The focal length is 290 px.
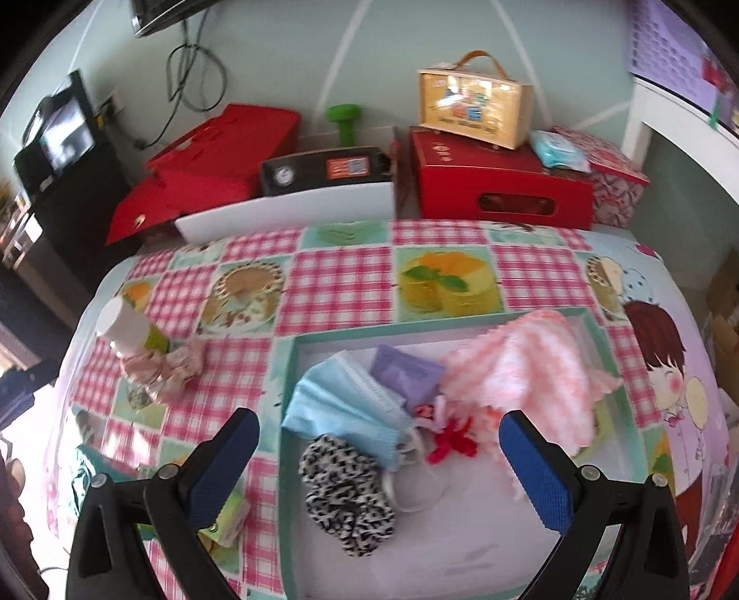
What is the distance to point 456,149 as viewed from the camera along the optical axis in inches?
18.09

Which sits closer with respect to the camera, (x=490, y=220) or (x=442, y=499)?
(x=442, y=499)

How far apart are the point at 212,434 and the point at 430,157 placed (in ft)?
1.615

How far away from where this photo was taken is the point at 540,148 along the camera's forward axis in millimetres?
416

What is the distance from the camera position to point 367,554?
0.138m

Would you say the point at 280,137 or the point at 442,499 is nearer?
the point at 442,499

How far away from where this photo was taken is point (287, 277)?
344 millimetres

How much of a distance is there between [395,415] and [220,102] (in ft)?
2.558

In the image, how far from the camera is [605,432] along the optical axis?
174 mm

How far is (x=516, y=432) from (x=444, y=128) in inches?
22.42

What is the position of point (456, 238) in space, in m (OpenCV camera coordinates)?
(0.110, -0.080, 0.351)

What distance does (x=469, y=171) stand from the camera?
40.8 centimetres

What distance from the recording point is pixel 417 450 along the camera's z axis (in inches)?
7.18

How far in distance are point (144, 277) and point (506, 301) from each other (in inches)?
22.04

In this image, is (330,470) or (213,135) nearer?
(330,470)

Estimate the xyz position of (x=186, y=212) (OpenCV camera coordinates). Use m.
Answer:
(-0.347, -0.175, 0.453)

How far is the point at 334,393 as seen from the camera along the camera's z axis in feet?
0.671

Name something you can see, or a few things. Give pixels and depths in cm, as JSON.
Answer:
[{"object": "black-and-white spotted scrunchie", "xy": [343, 493], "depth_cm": 16.3}, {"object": "blue face mask", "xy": [343, 408], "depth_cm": 19.4}, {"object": "white tray", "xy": [287, 214], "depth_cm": 43.6}, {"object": "shallow teal-rimmed box", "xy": [296, 371], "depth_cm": 24.1}, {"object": "green packet", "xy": [231, 521], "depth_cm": 15.4}, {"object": "green dumbbell", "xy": [343, 120], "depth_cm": 54.0}]
